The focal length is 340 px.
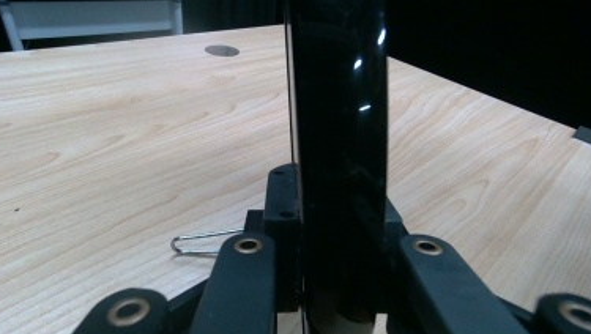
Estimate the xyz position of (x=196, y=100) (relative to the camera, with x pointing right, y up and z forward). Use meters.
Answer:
(-0.104, 0.070, 0.358)

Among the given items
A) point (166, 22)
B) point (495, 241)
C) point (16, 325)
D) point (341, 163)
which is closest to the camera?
point (341, 163)

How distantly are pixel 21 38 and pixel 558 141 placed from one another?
1.835 metres

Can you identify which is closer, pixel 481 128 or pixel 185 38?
pixel 481 128

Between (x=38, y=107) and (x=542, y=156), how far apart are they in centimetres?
50.1

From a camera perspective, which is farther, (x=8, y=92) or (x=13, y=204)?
(x=8, y=92)

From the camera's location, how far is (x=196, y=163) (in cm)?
27.1

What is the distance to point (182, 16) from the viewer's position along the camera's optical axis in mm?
1811

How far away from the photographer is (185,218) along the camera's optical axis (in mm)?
222

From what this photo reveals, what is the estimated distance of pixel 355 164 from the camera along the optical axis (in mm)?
61

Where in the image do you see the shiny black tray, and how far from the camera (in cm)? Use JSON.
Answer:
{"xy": [339, 142], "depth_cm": 6.0}

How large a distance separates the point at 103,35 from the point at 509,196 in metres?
1.917

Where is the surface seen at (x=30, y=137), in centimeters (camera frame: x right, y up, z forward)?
(-21.1, 2.3, 26.4)

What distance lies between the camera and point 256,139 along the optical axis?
31.2 centimetres

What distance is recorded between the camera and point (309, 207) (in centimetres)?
6.4

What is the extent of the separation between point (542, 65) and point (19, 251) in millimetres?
836

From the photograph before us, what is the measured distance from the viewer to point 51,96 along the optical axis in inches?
12.57

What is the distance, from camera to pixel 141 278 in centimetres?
18.1
